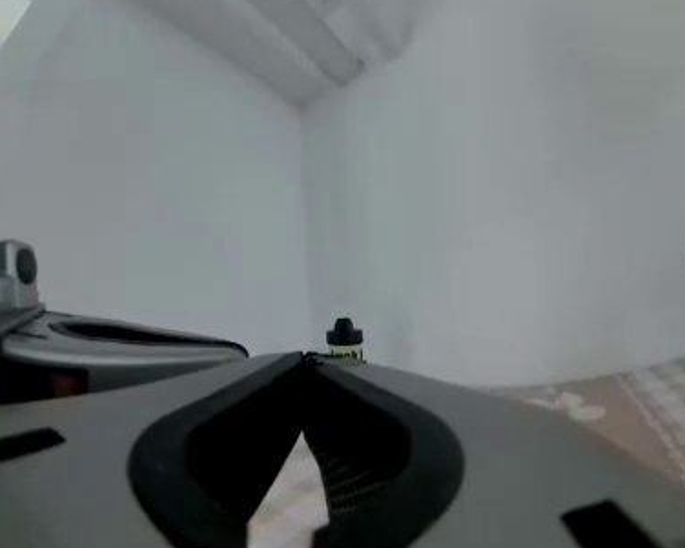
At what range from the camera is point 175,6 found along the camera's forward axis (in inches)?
18.32

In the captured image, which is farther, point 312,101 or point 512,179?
point 312,101

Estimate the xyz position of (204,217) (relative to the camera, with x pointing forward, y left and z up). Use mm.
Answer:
(691, 382, 149)

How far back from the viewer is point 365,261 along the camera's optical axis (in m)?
0.58

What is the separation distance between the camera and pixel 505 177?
1.466 ft

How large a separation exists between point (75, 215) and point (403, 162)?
0.71 m

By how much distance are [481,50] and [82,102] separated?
92.4 cm

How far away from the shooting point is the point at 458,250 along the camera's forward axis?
1.617 feet

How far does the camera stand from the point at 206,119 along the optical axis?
66.8 cm

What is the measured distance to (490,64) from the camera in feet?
1.43

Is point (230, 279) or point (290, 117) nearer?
point (290, 117)

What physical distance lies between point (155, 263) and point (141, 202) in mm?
154

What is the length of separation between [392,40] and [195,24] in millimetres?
604

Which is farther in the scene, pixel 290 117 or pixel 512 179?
pixel 290 117

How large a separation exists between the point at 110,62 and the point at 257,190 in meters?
0.55

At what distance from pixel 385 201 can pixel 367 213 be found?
47 mm

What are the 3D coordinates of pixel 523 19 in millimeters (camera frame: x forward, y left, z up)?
(388, -422, 515)

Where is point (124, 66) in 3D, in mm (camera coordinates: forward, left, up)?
(446, 564, 524)

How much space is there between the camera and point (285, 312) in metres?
0.68

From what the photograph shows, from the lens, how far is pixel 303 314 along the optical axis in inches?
25.58

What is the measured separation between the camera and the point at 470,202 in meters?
0.48
